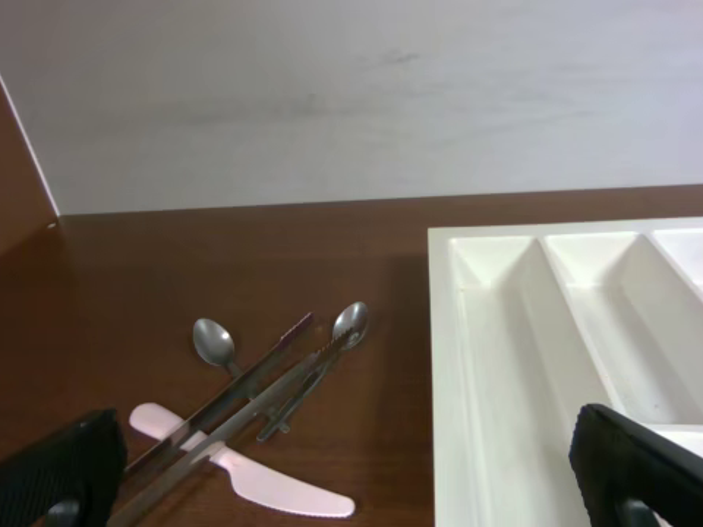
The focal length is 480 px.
So how far away from us is point (576, 220) in this picture? Roughly is fine. Answer: 508 millimeters
Measure the straight-line distance from point (486, 207) to point (185, 277). Roughly is fine. Answer: 347 millimeters
how far away is point (322, 335) from the camera in this shot
Roughly is fine. Answer: 388 millimeters
Range to point (175, 340)? Roughly is fine. Answer: 404 millimeters
Which one is deeper in the image, point (501, 382) or point (185, 277)? Answer: Point (185, 277)
What's the range from the camera to point (486, 207)? Roughly is fine. Answer: 557 millimeters
Guess how far point (68, 275) is from the lens. Roughly is fine. Answer: 527 millimeters
